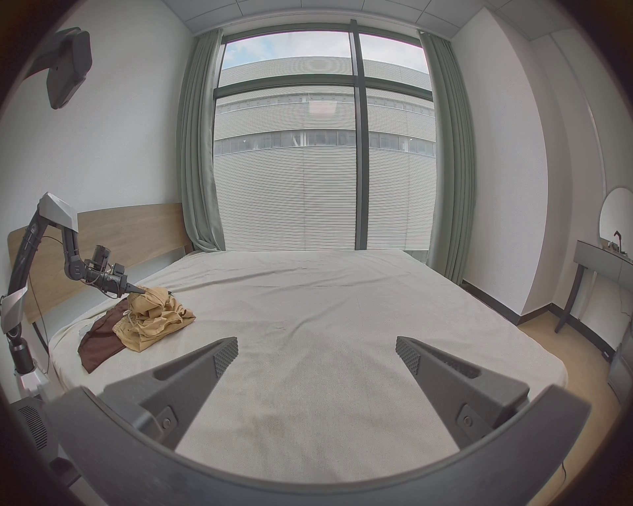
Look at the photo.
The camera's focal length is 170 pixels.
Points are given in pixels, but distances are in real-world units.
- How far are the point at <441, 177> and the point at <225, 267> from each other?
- 1895 millimetres.
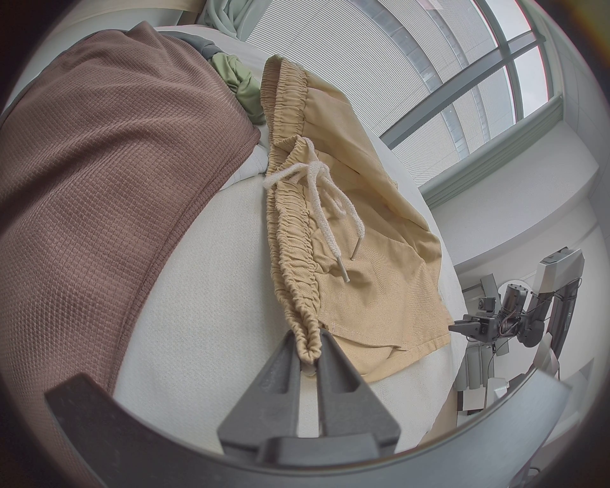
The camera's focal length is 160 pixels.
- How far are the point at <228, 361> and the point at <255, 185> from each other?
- 123 millimetres.
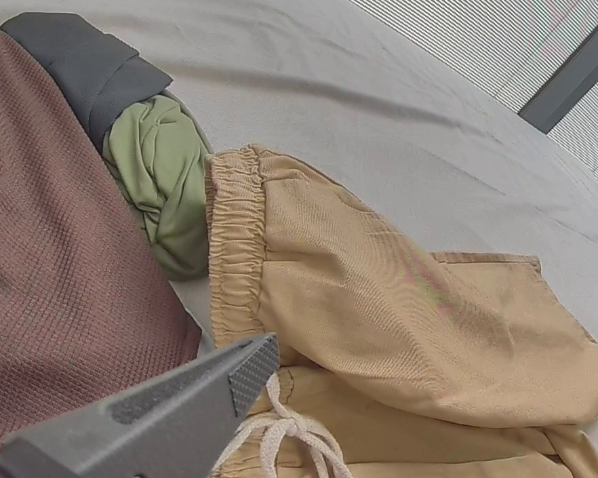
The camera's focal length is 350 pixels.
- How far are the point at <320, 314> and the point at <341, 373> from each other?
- 34 millimetres.
